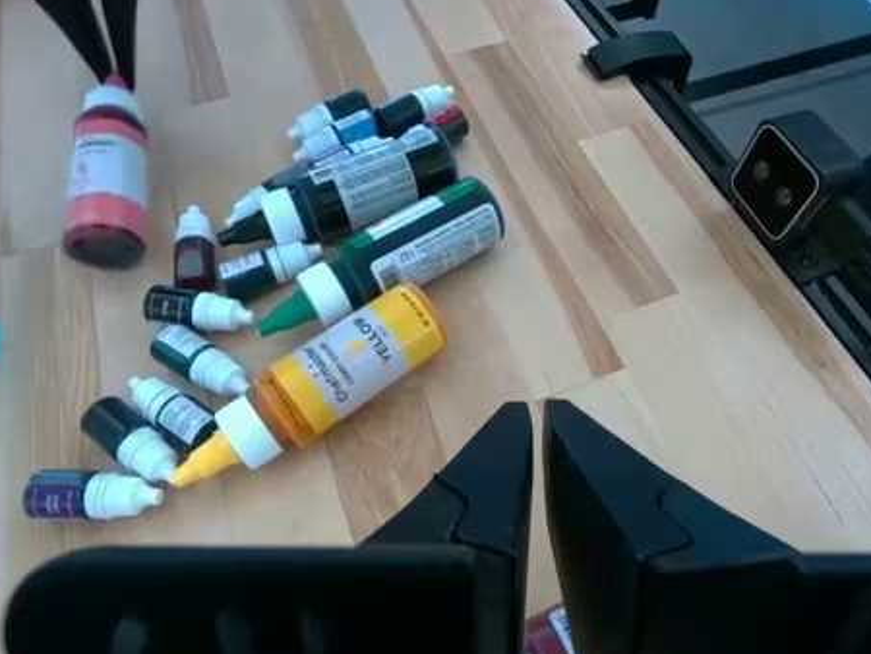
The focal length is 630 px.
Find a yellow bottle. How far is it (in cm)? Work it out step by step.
Pixel: (382, 343)
Opposite edges: (176, 486), (430, 303)
Apparent span = √((430 - 176)² + (486 - 303)²) = 313 px
Actual span ≈ 12.1 cm
Distance from the camera = focal length × actual span / apparent span = 630 × 12.1 / 313 = 24.4 cm
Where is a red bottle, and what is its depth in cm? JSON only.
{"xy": [196, 238], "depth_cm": 30.1}
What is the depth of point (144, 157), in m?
0.317
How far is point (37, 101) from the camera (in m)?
0.379
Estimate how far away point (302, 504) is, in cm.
25.1
